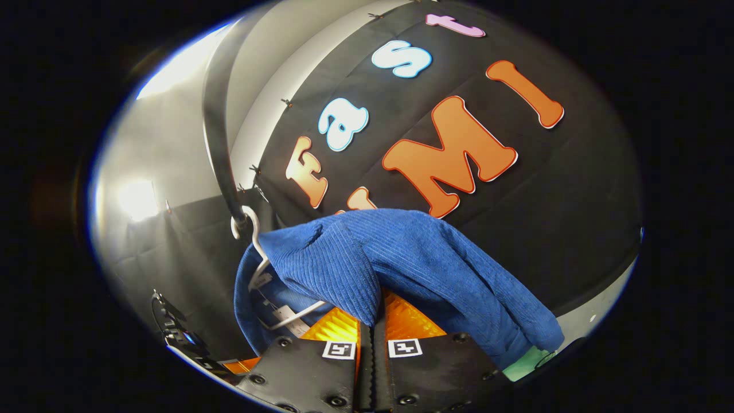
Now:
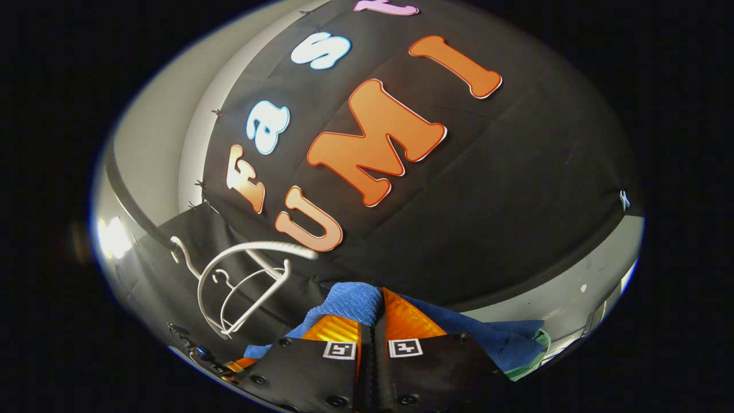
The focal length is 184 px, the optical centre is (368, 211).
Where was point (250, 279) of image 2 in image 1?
hidden
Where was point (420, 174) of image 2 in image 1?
[488, 194]
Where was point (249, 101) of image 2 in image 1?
[325, 96]
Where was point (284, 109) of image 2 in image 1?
[363, 110]
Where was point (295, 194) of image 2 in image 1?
[360, 195]
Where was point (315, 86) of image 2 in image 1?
[397, 93]
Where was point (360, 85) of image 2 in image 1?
[443, 100]
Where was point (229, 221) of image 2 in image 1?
[277, 211]
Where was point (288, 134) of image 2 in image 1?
[364, 135]
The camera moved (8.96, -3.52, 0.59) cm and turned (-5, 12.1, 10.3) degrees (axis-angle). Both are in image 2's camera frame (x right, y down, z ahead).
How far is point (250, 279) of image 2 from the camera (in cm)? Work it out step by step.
Same point in image 1: hidden, so can't triangulate
Depth ≈ 71.0 cm
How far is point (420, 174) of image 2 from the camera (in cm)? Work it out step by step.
Same point in image 1: (488, 194)
Lens distortion: too large to triangulate
Depth ≈ 55.3 cm
